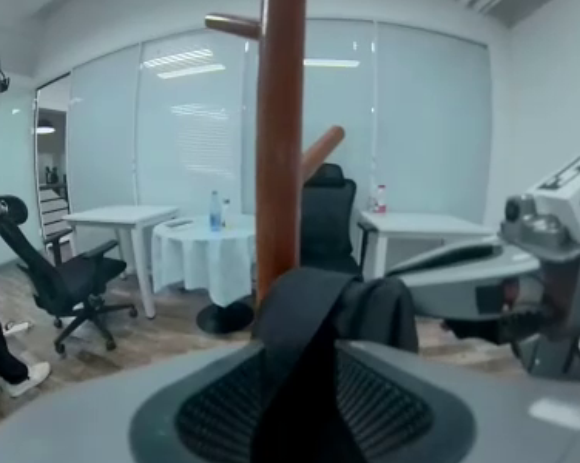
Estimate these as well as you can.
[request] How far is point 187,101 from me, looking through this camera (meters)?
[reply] 1.839 m
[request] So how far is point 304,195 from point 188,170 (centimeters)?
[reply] 108.9 cm
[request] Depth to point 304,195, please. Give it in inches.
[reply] 67.5 in
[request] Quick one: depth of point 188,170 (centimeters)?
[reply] 198.0 cm
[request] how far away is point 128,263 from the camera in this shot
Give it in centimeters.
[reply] 224.3 cm
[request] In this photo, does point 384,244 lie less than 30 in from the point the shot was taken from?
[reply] nope
